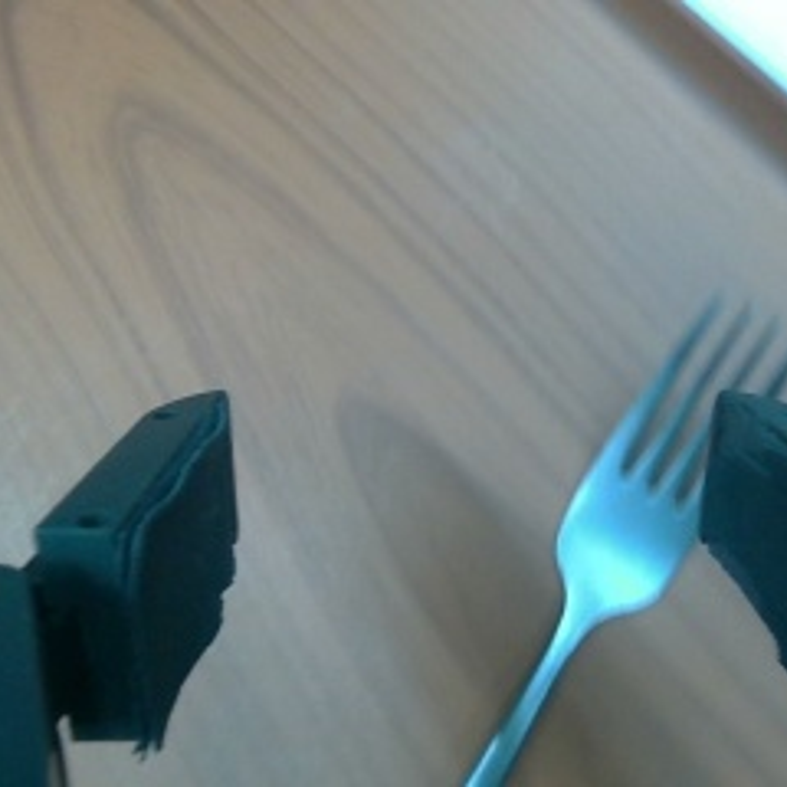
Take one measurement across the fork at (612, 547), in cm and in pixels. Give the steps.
Actual size ≈ 2.4 cm
Endpoints: (561, 522), (669, 576)
Apparent size = √((669 - 561)² + (576 - 522)²) = 121 px
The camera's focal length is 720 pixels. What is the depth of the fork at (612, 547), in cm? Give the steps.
Depth = focal length · actual size / apparent size = 720 · 2.4 / 121 = 14.3 cm
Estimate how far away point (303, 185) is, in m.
0.177
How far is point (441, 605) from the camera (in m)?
0.146
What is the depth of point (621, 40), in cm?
17.7
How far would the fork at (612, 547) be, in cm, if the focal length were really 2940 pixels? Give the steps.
Depth = focal length · actual size / apparent size = 2940 · 2.4 / 121 = 58.3 cm
